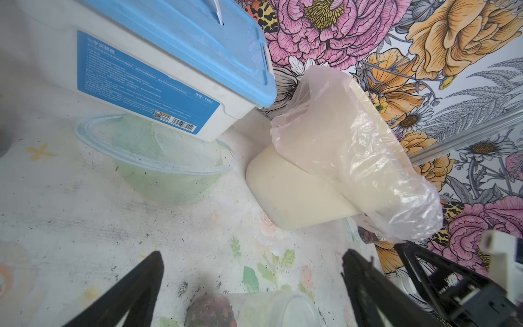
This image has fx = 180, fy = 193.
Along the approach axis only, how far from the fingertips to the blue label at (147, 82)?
21.4 centimetres.

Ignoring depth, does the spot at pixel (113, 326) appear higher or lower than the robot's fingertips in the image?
Lower.

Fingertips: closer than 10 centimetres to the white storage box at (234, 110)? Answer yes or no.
No.

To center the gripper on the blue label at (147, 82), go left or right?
Left.

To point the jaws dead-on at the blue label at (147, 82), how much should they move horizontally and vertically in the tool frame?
Left: 15.2 centimetres, up: 6.0 centimetres.

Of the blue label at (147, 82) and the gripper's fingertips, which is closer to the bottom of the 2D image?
The gripper's fingertips.

